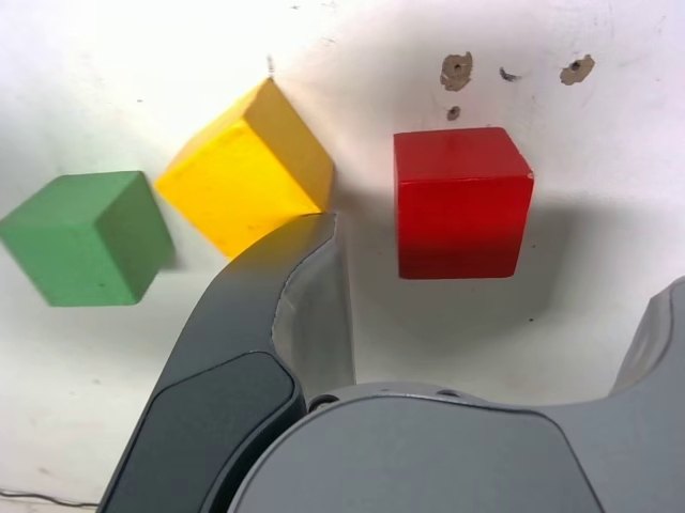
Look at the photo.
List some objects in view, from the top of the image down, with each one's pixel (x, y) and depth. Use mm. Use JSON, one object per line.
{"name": "yellow cube", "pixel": [257, 168], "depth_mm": 126}
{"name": "red cube", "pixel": [463, 196], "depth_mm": 125}
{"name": "green cube", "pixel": [97, 238], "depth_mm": 147}

